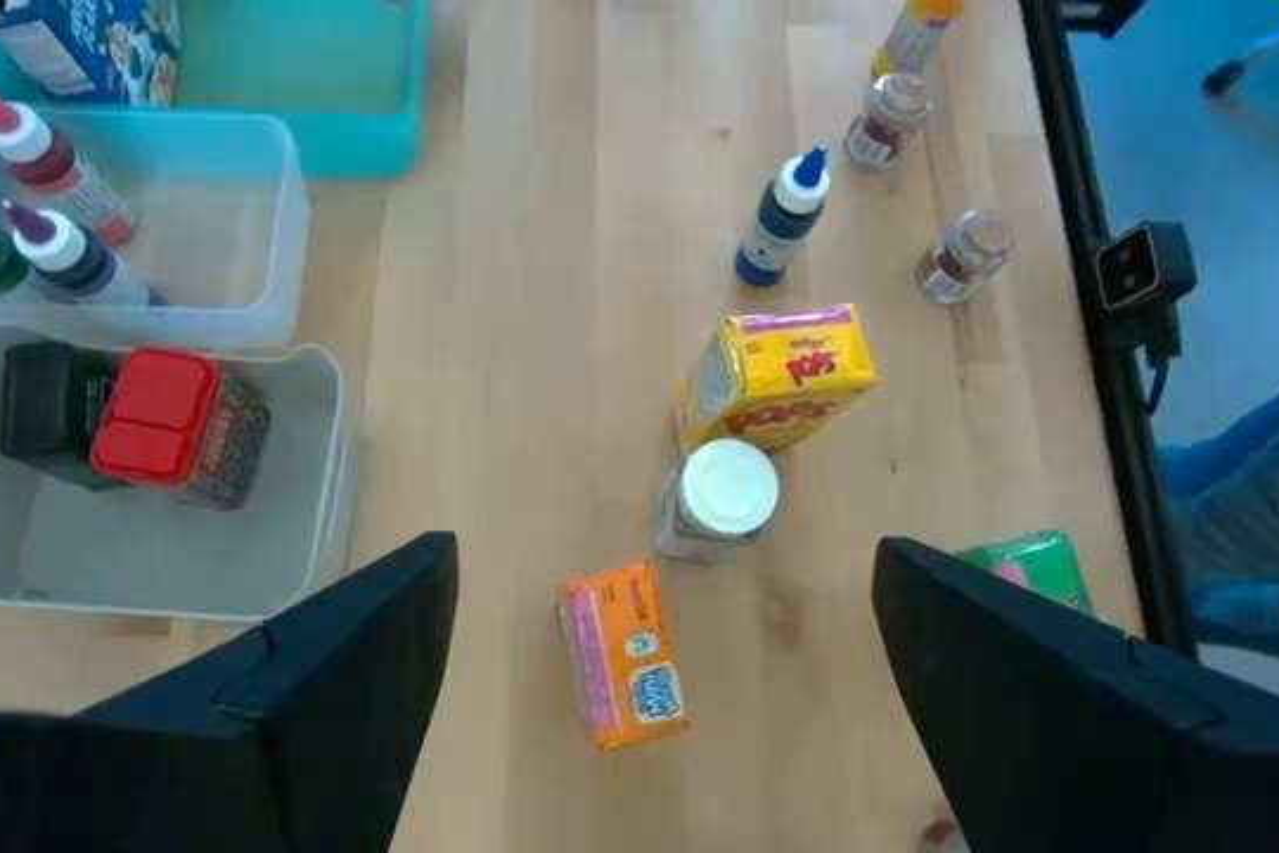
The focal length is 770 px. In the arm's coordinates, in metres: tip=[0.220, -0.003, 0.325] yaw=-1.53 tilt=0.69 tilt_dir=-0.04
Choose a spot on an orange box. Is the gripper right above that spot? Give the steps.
Orange box: at (614, 626)
Spot straight below the gripper: (581, 659)
Offset right in the picture: about 0.014 m
Offset up in the picture: about 0.012 m
Picture right, in the arm's axes = (cos(yaw), sin(yaw)) = (cos(-1.53), sin(-1.53)) = (0.041, -0.999)
Picture up, in the arm's axes = (-sin(yaw), cos(yaw)) = (0.999, 0.041)
Move = offset right * picture right + offset up * picture up = 0.014 * (0.041, -0.999) + 0.012 * (0.999, 0.041) = (0.013, -0.013) m
Target = tip + move = (0.220, -0.003) + (0.013, -0.013) = (0.233, -0.016) m
Length of the move = sqrt(0.013^2 + (-0.013)^2) = 0.018 m
Lined up (within 0.02 m)? 0.018 < 0.02, so yes
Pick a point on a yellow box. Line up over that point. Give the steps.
Yellow box: at (782, 368)
Spot straight below the gripper: (581, 659)
Offset right in the picture: about 0.091 m
Offset up in the picture: about 0.128 m
Picture right, in the arm's axes = (cos(yaw), sin(yaw)) = (cos(-1.53), sin(-1.53)) = (0.041, -0.999)
Picture up, in the arm's axes = (-sin(yaw), cos(yaw)) = (0.999, 0.041)
Move = offset right * picture right + offset up * picture up = 0.091 * (0.041, -0.999) + 0.128 * (0.999, 0.041) = (0.132, -0.086) m
Target = tip + move = (0.220, -0.003) + (0.132, -0.086) = (0.352, -0.089) m
Length of the move = sqrt(0.132^2 + (-0.086)^2) = 0.158 m
Lined up already (within 0.02 m)? 0.158 >= 0.02, so no
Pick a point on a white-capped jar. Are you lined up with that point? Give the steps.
White-capped jar: at (718, 498)
Spot straight below the gripper: (581, 659)
Offset right in the picture: about 0.063 m
Offset up in the picture: about 0.071 m
Picture right, in the arm's axes = (cos(yaw), sin(yaw)) = (cos(-1.53), sin(-1.53)) = (0.041, -0.999)
Picture up, in the arm's axes = (-sin(yaw), cos(yaw)) = (0.999, 0.041)
Move = offset right * picture right + offset up * picture up = 0.063 * (0.041, -0.999) + 0.071 * (0.999, 0.041) = (0.074, -0.060) m
Target = tip + move = (0.220, -0.003) + (0.074, -0.060) = (0.294, -0.063) m
Length of the move = sqrt(0.074^2 + (-0.060)^2) = 0.095 m
Lined up (within 0.02 m)? 0.095 >= 0.02, so no
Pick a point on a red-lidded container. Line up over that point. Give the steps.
Red-lidded container: at (183, 434)
Spot straight below the gripper: (581, 659)
Offset right in the picture: about -0.191 m
Offset up in the picture: about 0.104 m
Picture right, in the arm's axes = (cos(yaw), sin(yaw)) = (cos(-1.53), sin(-1.53)) = (0.041, -0.999)
Picture up, in the arm's axes = (-sin(yaw), cos(yaw)) = (0.999, 0.041)
Move = offset right * picture right + offset up * picture up = -0.191 * (0.041, -0.999) + 0.104 * (0.999, 0.041) = (0.096, 0.195) m
Target = tip + move = (0.220, -0.003) + (0.096, 0.195) = (0.316, 0.192) m
Length of the move = sqrt(0.096^2 + 0.195^2) = 0.217 m
Lined up already (within 0.02 m)? 0.217 >= 0.02, so no
